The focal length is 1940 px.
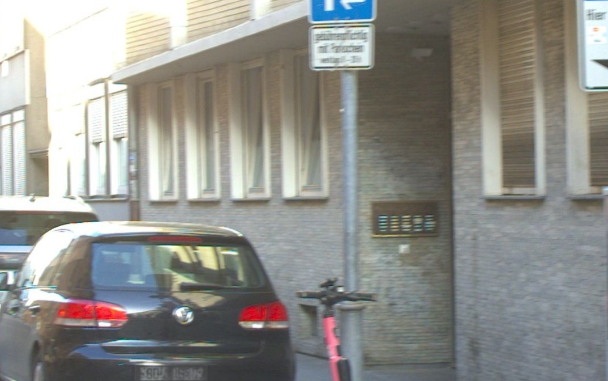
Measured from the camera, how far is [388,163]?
17.8 m

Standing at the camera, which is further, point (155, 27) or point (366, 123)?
point (155, 27)

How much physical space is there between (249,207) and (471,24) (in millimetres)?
6633

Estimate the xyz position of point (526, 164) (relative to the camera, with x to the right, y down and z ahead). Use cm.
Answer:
(167, -19, 1462)

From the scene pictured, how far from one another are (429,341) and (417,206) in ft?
4.06

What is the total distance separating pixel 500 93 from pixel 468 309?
3.70 m

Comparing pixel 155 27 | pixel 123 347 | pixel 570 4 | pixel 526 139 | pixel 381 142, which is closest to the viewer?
pixel 123 347

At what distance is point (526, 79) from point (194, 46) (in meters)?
7.60

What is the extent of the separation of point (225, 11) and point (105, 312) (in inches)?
349

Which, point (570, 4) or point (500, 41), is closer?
point (570, 4)

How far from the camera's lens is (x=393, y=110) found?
17.8 metres

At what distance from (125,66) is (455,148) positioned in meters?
10.6

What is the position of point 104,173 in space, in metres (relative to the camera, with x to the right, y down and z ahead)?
(-3.11, -0.27, 30.15)

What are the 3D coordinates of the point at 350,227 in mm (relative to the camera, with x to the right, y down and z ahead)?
(442, 350, 18384)

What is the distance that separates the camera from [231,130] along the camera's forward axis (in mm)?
23251

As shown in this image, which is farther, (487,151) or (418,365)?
(418,365)

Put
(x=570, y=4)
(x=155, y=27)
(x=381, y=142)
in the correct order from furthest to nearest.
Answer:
(x=155, y=27)
(x=381, y=142)
(x=570, y=4)

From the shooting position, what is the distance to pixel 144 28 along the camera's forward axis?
25003 millimetres

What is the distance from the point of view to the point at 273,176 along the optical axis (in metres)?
21.5

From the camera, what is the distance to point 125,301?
41.1 feet

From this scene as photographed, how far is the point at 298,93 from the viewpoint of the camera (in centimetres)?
1999

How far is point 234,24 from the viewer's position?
20695 millimetres

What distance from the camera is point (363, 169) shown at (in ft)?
59.7
